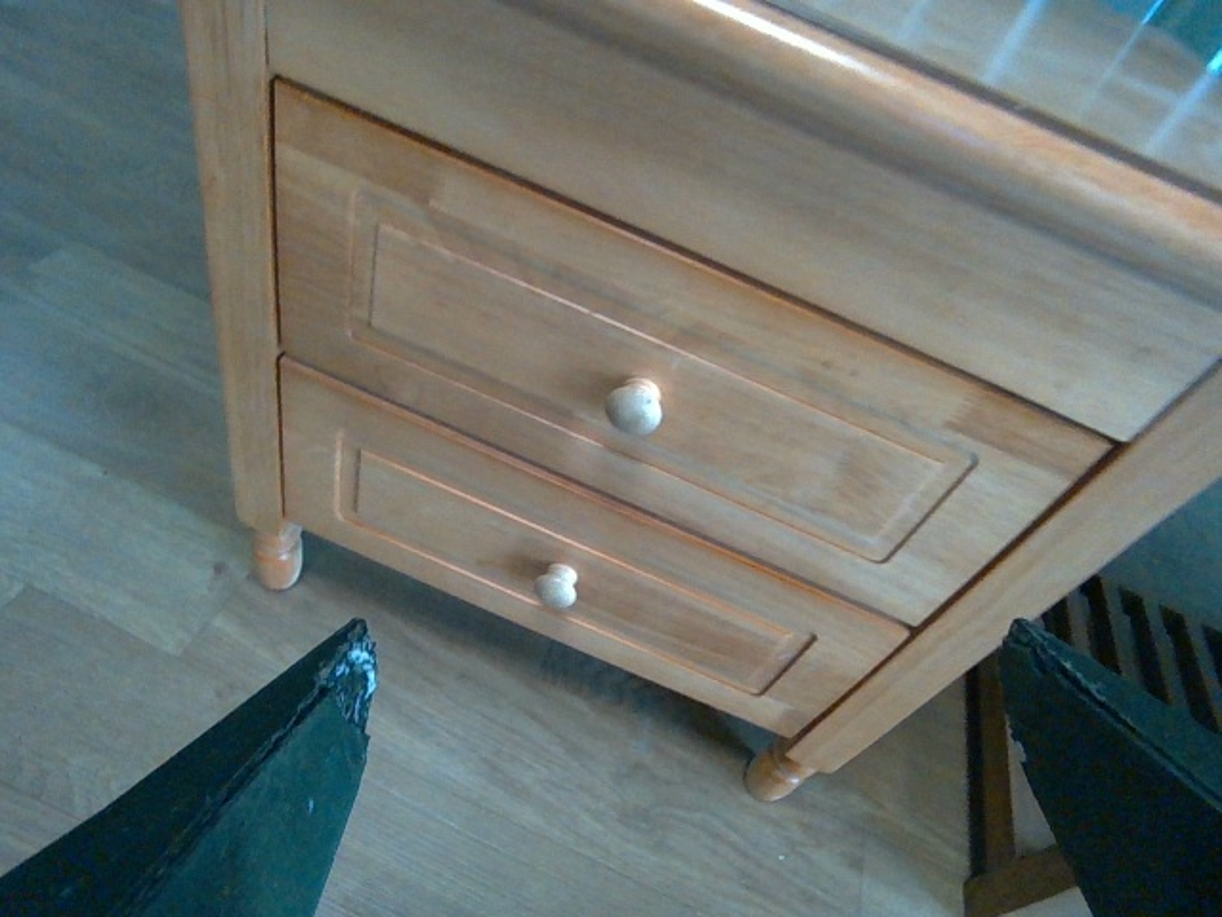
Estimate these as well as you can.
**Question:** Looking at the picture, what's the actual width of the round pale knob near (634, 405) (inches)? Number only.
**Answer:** 0.9

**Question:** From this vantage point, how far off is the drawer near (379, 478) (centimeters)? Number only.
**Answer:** 44.9

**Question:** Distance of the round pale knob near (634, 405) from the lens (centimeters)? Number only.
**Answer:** 33.3

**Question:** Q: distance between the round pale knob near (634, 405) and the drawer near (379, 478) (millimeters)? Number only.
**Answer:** 191

